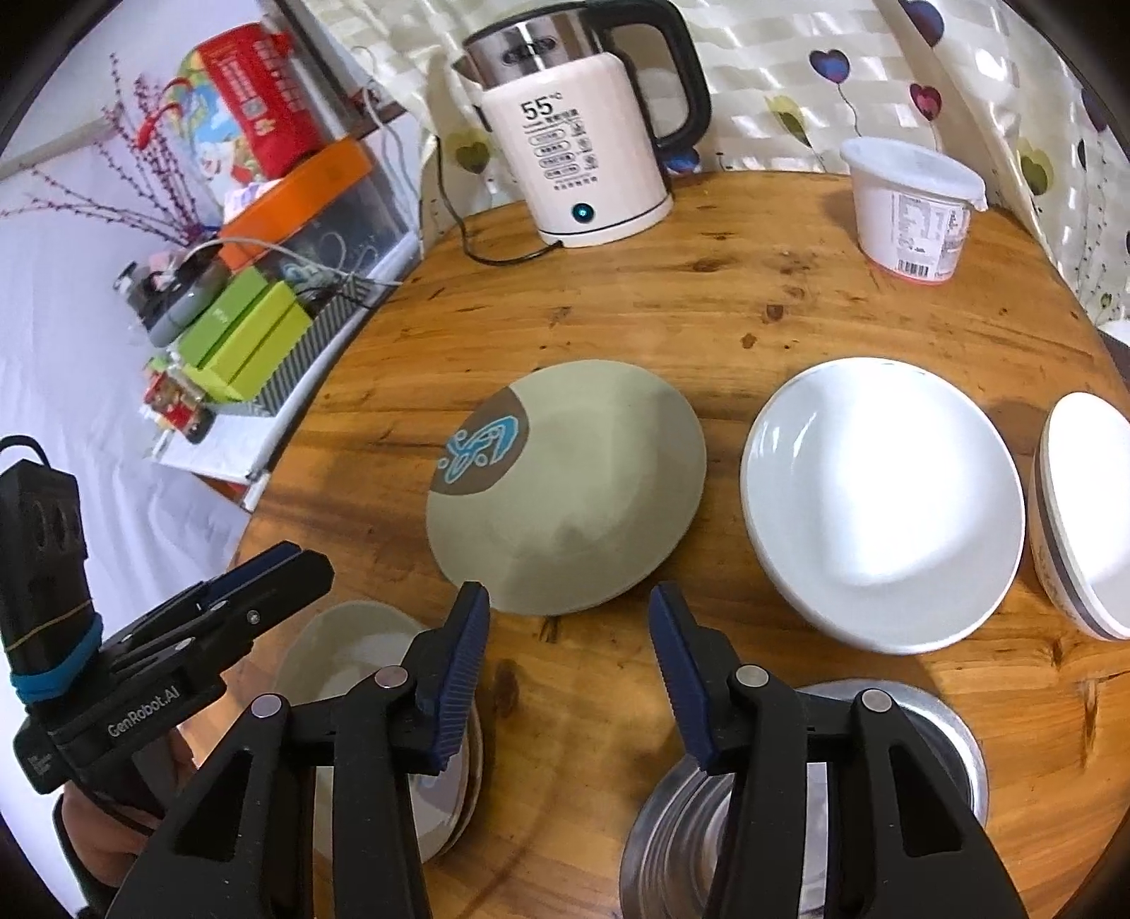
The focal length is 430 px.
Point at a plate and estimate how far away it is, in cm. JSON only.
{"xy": [563, 493], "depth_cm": 22.3}
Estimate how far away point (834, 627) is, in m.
0.10
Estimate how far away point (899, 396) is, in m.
0.13
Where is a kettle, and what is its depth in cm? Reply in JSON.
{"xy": [583, 132], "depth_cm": 27.2}
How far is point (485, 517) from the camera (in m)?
0.23
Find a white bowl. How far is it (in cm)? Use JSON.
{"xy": [884, 499], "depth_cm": 13.6}
